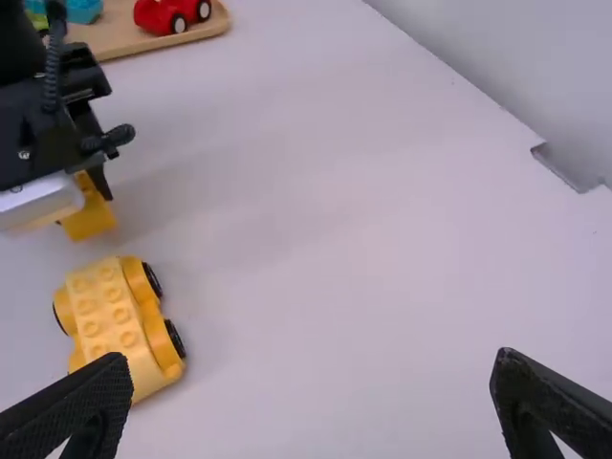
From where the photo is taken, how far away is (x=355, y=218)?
313 mm

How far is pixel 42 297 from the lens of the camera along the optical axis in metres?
0.263

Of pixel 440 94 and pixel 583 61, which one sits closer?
pixel 583 61

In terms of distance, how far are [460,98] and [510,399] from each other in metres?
0.403

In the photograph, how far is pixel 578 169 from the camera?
0.365 meters

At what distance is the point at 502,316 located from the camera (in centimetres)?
26.7

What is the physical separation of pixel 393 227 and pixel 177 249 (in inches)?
6.84

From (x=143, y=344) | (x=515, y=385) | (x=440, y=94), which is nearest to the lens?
(x=515, y=385)

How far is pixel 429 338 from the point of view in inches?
10.06

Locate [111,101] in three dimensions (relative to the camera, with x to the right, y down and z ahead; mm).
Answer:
(-206, -139, 391)

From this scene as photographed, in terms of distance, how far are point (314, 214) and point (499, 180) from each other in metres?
0.179

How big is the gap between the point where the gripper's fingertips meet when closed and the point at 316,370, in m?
0.156

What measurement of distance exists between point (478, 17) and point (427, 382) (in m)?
0.405

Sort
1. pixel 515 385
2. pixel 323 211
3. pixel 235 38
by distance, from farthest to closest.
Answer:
pixel 235 38 → pixel 323 211 → pixel 515 385

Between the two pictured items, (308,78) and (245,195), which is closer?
(245,195)

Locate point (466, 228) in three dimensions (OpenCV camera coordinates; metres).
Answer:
(0.133, -0.005, 0.312)

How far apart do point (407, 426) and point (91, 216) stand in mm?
256

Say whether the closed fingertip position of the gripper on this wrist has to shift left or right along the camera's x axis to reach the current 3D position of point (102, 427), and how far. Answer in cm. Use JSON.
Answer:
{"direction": "left", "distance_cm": 4.7}

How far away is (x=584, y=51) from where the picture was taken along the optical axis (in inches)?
13.47

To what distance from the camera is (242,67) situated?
1.428ft

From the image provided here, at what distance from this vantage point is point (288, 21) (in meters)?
0.502

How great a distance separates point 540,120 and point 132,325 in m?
0.436

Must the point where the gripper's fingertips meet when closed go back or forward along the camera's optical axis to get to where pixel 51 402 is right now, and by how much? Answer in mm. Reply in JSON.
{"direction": "back", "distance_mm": 27}

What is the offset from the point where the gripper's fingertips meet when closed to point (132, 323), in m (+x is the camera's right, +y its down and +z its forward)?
(-0.101, 0.017, 0.119)

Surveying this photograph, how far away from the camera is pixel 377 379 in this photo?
0.785 feet

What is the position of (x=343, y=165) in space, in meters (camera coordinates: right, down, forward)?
(0.034, -0.063, 0.348)

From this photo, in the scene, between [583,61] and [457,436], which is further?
[583,61]
